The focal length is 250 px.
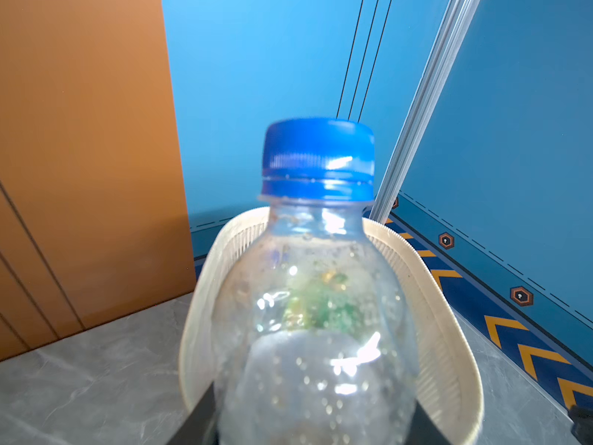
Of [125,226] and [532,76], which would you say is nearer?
[125,226]

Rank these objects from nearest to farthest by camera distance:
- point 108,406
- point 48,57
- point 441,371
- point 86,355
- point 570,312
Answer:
point 441,371 < point 48,57 < point 108,406 < point 86,355 < point 570,312

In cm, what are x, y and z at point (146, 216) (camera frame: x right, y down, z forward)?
(-25.3, -0.9, 43.8)

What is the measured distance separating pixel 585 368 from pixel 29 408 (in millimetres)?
992

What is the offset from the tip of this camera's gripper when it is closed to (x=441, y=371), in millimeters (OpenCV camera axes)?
(135, 84, 138)

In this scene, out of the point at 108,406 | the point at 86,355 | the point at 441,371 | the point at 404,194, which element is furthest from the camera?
the point at 404,194

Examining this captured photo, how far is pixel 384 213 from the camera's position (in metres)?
0.824

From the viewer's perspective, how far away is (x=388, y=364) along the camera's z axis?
0.061m

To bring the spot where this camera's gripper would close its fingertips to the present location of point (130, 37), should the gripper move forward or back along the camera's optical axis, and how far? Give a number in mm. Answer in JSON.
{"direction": "forward", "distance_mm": 210}

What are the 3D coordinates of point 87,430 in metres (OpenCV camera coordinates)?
(-0.298, 0.279, 0.377)

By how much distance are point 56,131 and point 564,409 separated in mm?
981

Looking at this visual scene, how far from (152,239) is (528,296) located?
80.5cm

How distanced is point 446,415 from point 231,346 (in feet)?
0.780

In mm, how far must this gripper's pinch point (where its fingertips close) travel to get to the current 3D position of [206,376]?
129

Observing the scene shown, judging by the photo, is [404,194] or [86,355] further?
[404,194]

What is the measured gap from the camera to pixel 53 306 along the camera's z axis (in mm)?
438

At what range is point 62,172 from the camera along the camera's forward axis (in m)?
0.343

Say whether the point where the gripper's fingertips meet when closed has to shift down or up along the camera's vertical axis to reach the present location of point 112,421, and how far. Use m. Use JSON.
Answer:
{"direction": "down", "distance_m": 0.226}

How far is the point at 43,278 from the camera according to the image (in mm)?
404

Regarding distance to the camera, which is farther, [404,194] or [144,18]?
[404,194]

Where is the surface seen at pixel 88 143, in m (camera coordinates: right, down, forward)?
(-0.272, -0.097, 0.340)

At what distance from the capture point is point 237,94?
0.404m

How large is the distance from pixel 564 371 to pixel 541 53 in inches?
24.42

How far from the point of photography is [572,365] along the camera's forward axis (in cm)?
50.5

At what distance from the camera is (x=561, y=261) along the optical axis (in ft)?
1.594

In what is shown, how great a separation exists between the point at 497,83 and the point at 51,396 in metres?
0.972

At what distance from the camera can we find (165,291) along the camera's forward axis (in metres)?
0.548
